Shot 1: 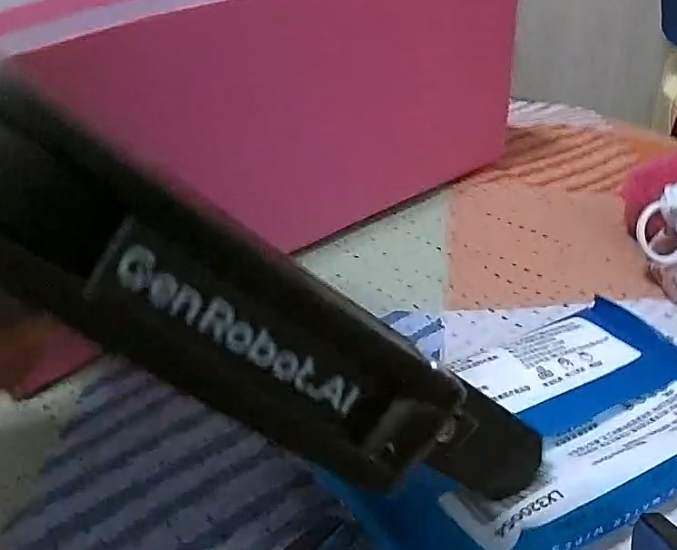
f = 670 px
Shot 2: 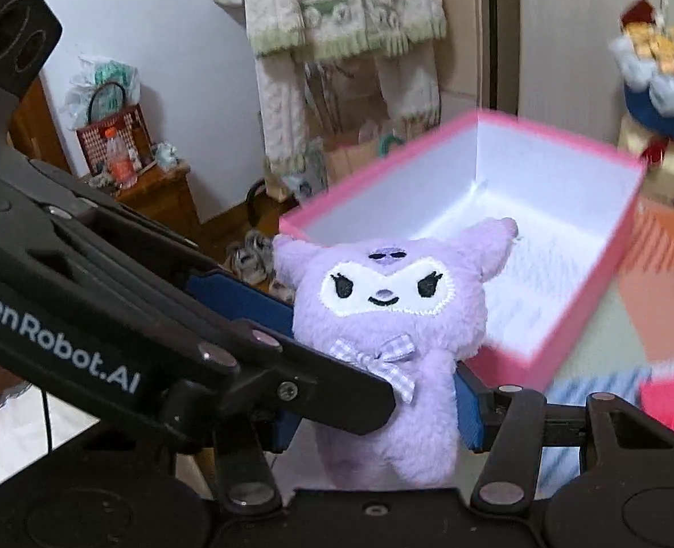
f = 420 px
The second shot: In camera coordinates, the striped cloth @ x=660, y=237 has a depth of 15.7 inches.
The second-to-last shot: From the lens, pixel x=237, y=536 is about 6.6 inches away.
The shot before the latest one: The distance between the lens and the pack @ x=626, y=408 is 6.7 inches.
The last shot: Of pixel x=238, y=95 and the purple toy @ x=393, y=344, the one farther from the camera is pixel x=238, y=95.
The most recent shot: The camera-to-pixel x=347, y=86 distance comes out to 56.8 inches.
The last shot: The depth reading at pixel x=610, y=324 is 12.7 inches.
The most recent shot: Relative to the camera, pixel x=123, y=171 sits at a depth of 41.7 inches.
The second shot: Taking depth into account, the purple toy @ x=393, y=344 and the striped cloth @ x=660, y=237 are 18.1 inches apart.
